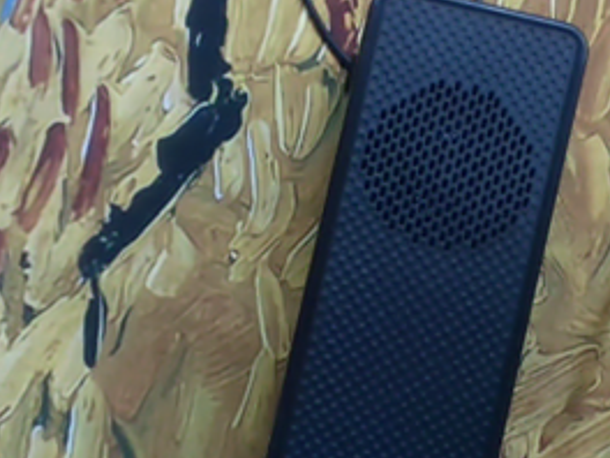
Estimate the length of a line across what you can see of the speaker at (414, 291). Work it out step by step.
Real size ≈ 5.6 cm
Endpoints: (313, 269), (527, 317)
Apparent size = √((527 - 313)² + (317 - 269)²) = 219 px
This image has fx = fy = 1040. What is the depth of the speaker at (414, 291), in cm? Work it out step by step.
Distance from the camera = focal length · real size / apparent size = 1040 · 5.6 / 219 = 26.6 cm
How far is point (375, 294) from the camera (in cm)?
26.4
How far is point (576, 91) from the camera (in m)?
0.27
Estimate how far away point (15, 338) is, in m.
0.31
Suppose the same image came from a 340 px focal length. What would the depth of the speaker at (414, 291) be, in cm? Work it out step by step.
Distance from the camera = focal length · real size / apparent size = 340 · 5.6 / 219 = 8.7 cm
